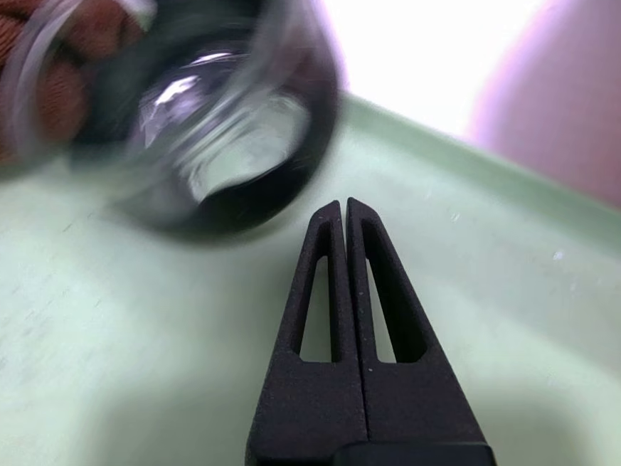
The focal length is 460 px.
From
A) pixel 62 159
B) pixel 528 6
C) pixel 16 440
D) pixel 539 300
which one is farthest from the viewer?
pixel 528 6

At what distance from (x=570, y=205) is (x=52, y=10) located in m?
0.158

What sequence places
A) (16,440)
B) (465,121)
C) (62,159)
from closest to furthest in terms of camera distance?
1. (16,440)
2. (62,159)
3. (465,121)

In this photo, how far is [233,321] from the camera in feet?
0.388

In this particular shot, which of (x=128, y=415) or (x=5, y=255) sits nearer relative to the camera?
(x=128, y=415)

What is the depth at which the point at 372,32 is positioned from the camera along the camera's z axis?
21.3 centimetres

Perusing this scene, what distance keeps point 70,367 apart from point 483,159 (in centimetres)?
13.4

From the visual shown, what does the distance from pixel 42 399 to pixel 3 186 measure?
0.077 meters

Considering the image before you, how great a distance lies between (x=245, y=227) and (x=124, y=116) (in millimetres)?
51

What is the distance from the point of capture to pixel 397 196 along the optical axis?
0.474 feet

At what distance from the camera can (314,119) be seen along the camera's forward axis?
0.138 m

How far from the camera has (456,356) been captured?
11.5 cm

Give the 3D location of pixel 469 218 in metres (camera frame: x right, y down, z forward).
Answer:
(0.048, -0.004, 0.139)

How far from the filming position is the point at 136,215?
13.8cm

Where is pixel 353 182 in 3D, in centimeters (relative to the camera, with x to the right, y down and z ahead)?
(1.4, -1.6, 14.8)

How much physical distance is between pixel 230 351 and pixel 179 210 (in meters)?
0.044

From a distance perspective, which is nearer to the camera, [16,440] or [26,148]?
[16,440]

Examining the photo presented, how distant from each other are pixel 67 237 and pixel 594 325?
0.147 metres

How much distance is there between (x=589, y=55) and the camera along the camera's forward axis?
0.674ft

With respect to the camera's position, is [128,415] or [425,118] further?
[425,118]

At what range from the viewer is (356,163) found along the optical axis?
5.99 inches

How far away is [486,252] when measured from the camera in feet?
0.433

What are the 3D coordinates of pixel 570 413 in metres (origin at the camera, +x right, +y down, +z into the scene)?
(0.060, 0.042, 0.106)
